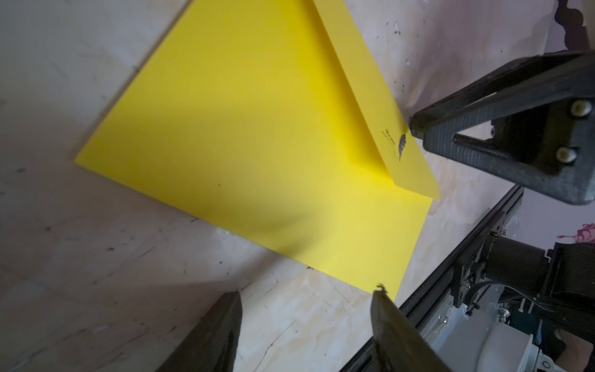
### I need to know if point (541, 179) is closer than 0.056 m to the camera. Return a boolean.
false

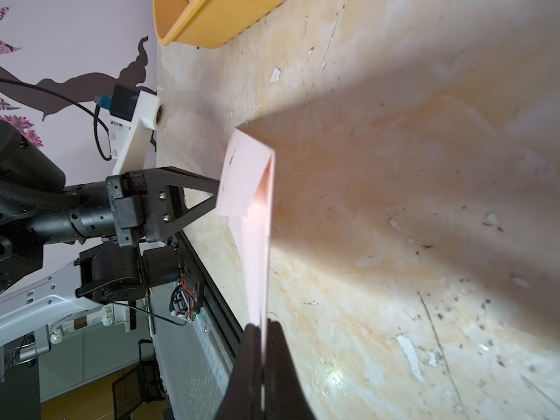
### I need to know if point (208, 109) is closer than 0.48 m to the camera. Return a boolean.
true

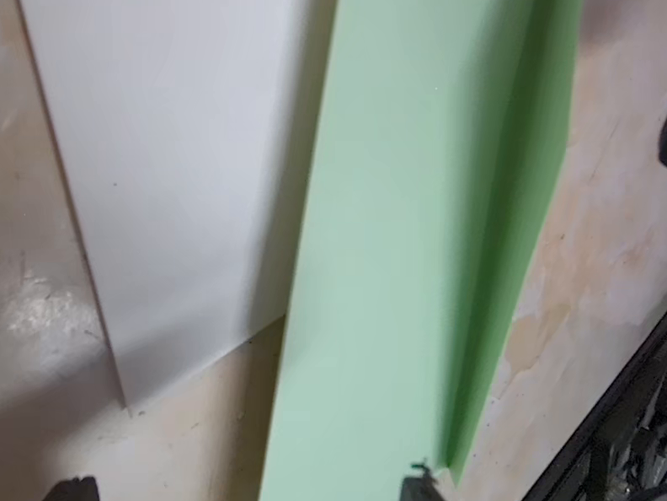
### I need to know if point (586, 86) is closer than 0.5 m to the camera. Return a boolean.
true

